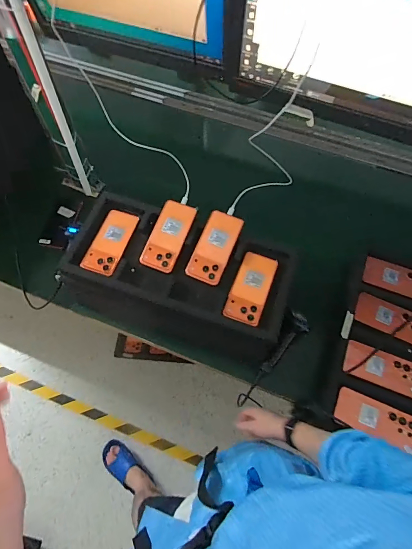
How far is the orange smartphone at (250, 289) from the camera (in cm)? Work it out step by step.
Edge pixels: (262, 255), (238, 321)
True size across the view ≈ 15.1 cm
Size in the image = sqrt((262 - 238)^2 + (321 - 255)^2) = 70 px
Focal length ≈ 330 px
Depth = focal length * true size / size in the image = 330 * 15.1 / 70 = 71.2 cm
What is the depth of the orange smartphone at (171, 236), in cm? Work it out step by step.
Edge pixels: (181, 204), (153, 269)
True size across the view ≈ 16.0 cm
Size in the image = sqrt((181 - 153)^2 + (269 - 204)^2) = 71 px
Depth = focal length * true size / size in the image = 330 * 16.0 / 71 = 74.4 cm
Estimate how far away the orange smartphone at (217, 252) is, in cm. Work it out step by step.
Edge pixels: (229, 215), (200, 281)
True size across the view ≈ 16.1 cm
Size in the image = sqrt((229 - 200)^2 + (281 - 215)^2) = 72 px
Depth = focal length * true size / size in the image = 330 * 16.1 / 72 = 73.8 cm
